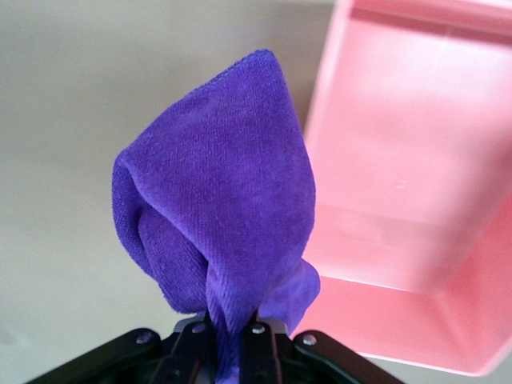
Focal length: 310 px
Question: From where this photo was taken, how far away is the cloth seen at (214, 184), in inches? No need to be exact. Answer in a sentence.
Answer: Looking through the camera, the cloth seen at (214, 184) is about 5 inches away.

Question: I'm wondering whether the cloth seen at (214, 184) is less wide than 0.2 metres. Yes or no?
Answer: yes

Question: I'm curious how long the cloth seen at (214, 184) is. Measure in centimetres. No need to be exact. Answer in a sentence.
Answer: Physically, the cloth seen at (214, 184) is about 13 centimetres in length.

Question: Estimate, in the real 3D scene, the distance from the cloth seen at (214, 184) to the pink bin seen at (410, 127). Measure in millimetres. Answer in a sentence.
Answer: A string stretched from the cloth seen at (214, 184) to the pink bin seen at (410, 127) would measure 244 millimetres.

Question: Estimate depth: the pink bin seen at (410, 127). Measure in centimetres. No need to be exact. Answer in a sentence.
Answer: The pink bin seen at (410, 127) sits 30 centimetres from the camera.

